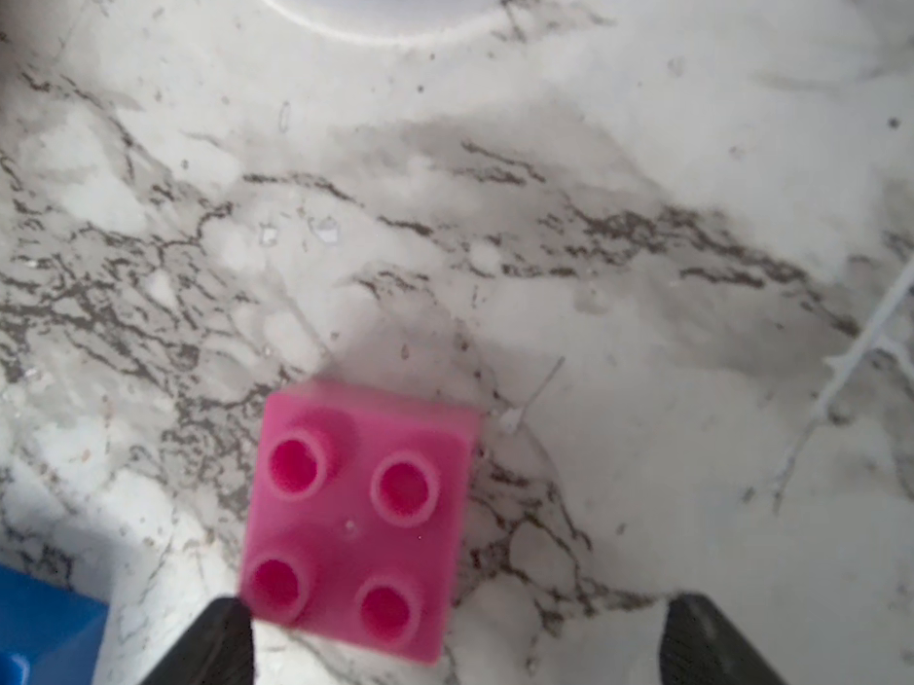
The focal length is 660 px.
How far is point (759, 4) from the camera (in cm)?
10.9
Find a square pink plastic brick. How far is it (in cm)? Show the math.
Position in the image: (367, 455)
Endpoints: (251, 502), (460, 535)
Size in the image = √((460 − 251)² + (535 − 502)²) = 212 px
Physical size ≈ 3.1 cm
Depth = focal length × physical size ÷ size in the image = 660 × 3.1 ÷ 212 = 9.7 cm
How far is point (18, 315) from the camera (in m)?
0.126
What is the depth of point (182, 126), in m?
0.123
